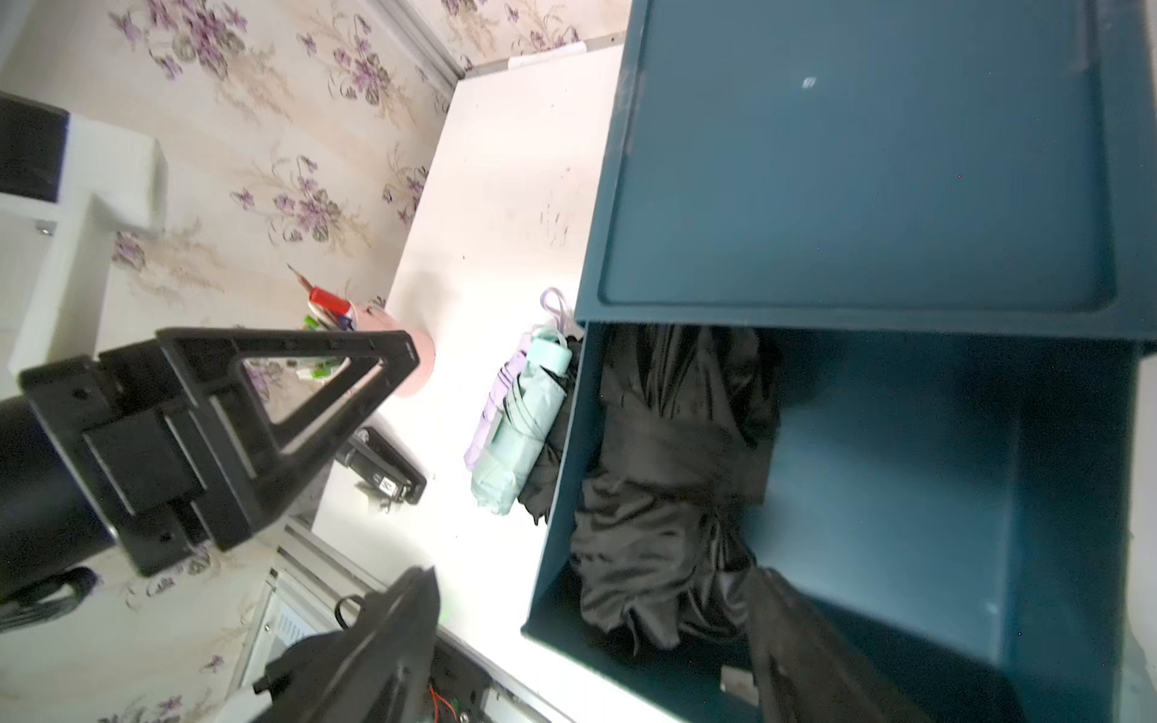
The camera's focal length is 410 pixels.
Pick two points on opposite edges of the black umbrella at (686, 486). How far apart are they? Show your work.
Actual size ≈ 8.5 cm
Edge pixels: (591, 471), (763, 498)
Apparent size = sqrt((763 - 591)^2 + (498 - 471)^2) = 174 px
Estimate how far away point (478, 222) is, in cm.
56.4
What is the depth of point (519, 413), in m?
0.37
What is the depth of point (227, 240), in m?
0.51
